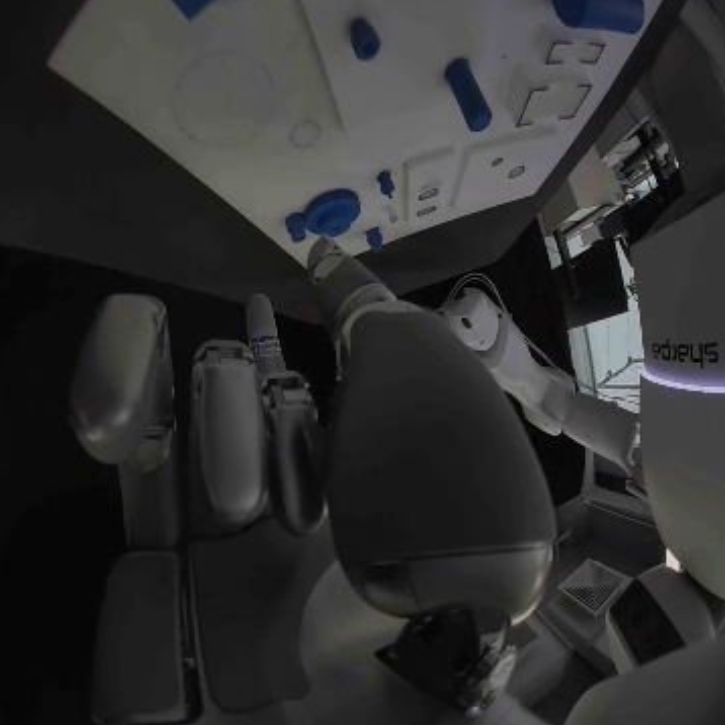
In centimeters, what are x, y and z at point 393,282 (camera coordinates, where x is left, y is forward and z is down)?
(-7.5, 63.1, -14.9)

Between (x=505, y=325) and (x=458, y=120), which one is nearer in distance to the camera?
(x=458, y=120)

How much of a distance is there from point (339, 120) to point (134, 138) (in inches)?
5.46

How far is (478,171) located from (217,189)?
261 millimetres

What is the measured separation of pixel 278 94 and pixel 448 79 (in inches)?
4.12

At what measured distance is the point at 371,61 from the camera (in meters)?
0.113

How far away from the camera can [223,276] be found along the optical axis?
33.1 centimetres

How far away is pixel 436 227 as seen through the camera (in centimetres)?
40.1

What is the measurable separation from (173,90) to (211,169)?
0.066 meters

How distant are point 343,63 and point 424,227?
0.294 m

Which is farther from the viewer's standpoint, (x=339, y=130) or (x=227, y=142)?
(x=339, y=130)

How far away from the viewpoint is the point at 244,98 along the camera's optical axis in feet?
0.393

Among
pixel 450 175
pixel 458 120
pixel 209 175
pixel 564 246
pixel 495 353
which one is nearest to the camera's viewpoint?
pixel 209 175

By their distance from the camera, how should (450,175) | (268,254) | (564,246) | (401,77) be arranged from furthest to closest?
(564,246)
(268,254)
(450,175)
(401,77)

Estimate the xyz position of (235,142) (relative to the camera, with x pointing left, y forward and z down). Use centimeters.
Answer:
(8.2, 14.7, -12.0)

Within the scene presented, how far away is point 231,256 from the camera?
29.2 centimetres

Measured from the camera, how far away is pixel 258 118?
13.7 centimetres

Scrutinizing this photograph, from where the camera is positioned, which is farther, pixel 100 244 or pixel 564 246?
pixel 564 246

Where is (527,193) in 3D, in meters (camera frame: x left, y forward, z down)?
(-0.253, 0.341, -0.197)

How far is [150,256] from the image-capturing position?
22.1cm

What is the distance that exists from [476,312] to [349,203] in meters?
0.245

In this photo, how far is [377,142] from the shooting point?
0.196m

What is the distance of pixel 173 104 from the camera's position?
0.329 ft
